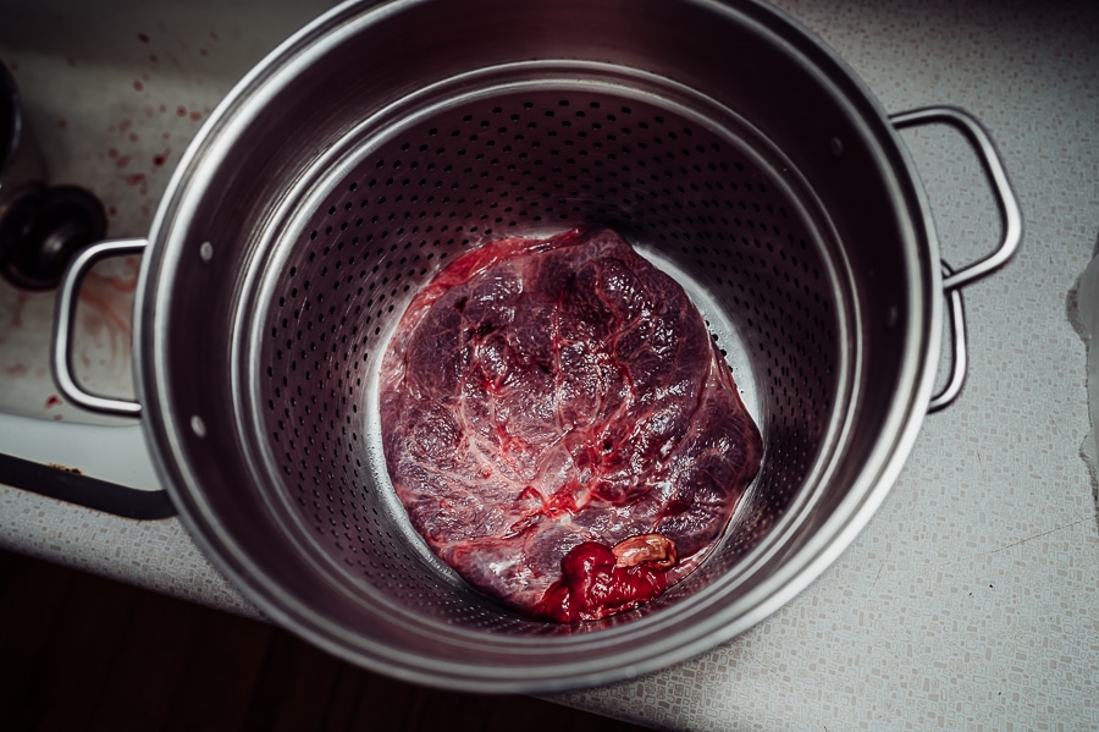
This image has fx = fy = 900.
Work out how much farther point (x=1008, y=408) lies from the camera than the metal pot handle loop at pixel (x=994, y=177) does.
Approx. 7.5 cm.
From the camera, how far is point (x=545, y=117)?
Approx. 38.0 cm.
Please estimate how far the metal pot handle loop at pixel (x=994, y=177) lies from point (x=480, y=460).
Approx. 23.1 cm.
How far back from the lens is point (x=480, y=460)?
Approx. 39.9 cm.
Range to point (x=1008, y=477)?
Approx. 39.1 cm.
distance point (x=545, y=117) and point (x=1008, y=408)
Approx. 23.9 cm.
